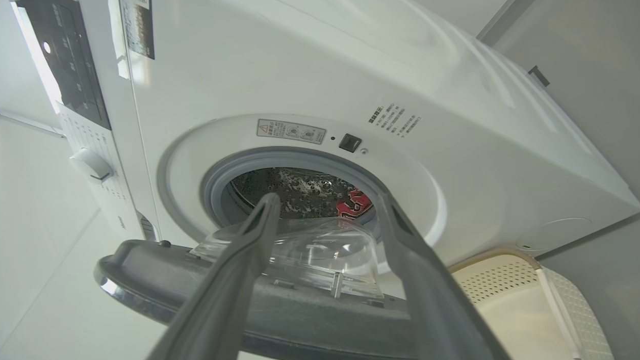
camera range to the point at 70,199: 78.2 cm.
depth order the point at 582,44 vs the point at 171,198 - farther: The point at 582,44.
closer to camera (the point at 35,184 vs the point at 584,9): The point at 584,9.
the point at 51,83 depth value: 25.8 cm.
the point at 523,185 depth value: 29.2 cm.
